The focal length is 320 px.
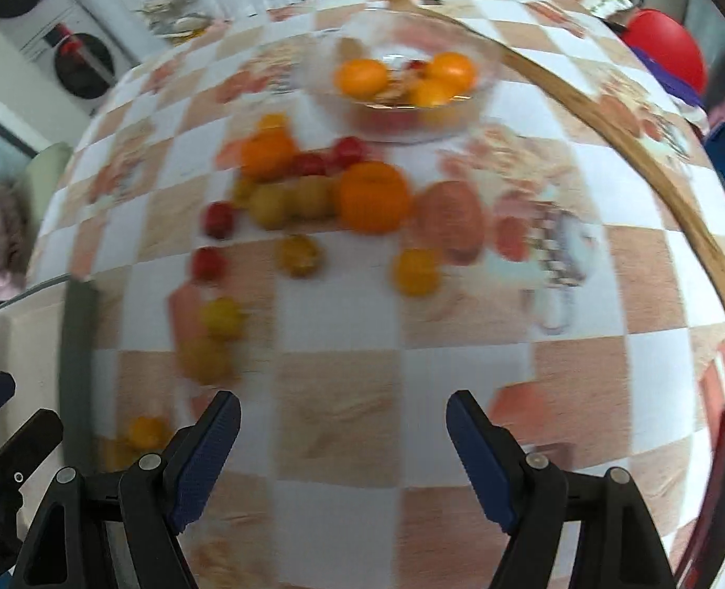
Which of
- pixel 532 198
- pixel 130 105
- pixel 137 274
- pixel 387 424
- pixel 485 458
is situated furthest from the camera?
pixel 130 105

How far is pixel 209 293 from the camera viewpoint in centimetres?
17.6

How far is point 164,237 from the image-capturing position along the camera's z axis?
19.7 centimetres

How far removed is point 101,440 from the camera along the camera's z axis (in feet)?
0.52

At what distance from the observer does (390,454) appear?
0.13m

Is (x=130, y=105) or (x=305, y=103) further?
(x=130, y=105)

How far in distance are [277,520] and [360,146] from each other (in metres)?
0.21

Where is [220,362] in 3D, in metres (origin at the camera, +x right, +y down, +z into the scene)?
(-0.071, 0.034, 0.149)

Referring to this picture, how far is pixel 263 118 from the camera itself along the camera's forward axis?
18.9 cm

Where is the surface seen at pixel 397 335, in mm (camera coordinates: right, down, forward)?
(17, 19, 151)

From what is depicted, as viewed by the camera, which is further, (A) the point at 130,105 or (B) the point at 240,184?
(A) the point at 130,105

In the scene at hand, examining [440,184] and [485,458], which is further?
[440,184]

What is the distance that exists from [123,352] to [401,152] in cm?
22.6

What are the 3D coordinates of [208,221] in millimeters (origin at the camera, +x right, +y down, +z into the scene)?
(-89, -44, 171)

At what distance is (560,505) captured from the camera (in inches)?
1.99

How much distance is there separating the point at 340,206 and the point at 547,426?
14.7 cm

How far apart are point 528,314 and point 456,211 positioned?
0.217ft

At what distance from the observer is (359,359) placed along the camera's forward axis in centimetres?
15.0

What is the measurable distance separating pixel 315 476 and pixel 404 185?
0.479 ft

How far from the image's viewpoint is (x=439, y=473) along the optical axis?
128 millimetres

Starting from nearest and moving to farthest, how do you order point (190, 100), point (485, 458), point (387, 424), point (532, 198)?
1. point (485, 458)
2. point (387, 424)
3. point (532, 198)
4. point (190, 100)

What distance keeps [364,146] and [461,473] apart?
0.18 meters

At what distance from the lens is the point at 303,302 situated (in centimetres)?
16.4
